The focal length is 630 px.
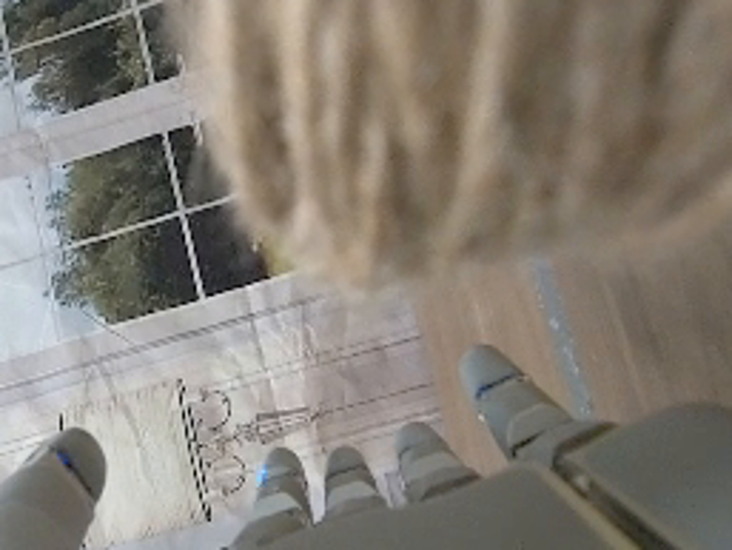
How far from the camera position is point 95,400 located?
0.49 m

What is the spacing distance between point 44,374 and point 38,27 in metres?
0.31

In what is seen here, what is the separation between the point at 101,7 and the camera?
1.920 feet

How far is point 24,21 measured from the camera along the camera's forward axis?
22.66 inches

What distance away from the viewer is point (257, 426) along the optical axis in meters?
0.51

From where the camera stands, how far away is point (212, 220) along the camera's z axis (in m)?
0.55

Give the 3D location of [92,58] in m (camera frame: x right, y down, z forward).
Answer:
(-0.255, -0.185, 0.572)

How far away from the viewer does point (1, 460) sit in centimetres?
47.0

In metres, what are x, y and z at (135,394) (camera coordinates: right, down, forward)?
(-0.194, 0.092, 0.500)

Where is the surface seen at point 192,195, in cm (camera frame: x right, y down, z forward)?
(-15.5, -6.5, 55.0)

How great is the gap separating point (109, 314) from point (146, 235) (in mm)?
73

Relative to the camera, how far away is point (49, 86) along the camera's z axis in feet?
1.84

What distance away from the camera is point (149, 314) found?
51.9cm

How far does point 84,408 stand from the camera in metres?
0.49

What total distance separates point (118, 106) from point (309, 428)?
1.040ft
